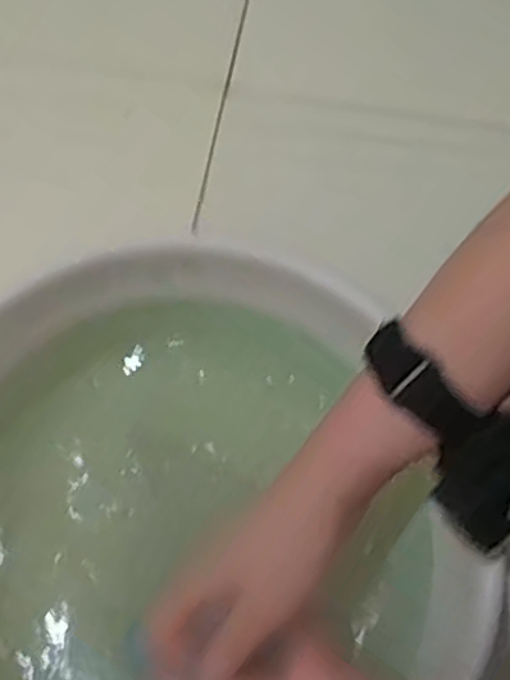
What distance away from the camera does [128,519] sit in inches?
19.60

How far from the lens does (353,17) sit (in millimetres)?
1034

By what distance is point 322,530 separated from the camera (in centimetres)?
35.9

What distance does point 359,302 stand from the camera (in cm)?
46.6

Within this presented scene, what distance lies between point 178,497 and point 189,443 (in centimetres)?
3.6

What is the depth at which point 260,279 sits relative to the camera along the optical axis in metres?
0.477

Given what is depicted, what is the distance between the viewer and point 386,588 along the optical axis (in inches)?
20.14

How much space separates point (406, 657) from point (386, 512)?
0.284 ft

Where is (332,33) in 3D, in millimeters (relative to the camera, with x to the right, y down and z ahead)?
(99, -403, 1013)

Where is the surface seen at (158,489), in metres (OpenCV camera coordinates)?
(-0.064, 0.096, 0.507)

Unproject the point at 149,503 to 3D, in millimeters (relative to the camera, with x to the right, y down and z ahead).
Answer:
(-70, 104, 503)

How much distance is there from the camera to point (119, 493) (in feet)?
1.653

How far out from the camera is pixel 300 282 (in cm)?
47.0

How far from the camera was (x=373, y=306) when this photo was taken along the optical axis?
0.464 meters
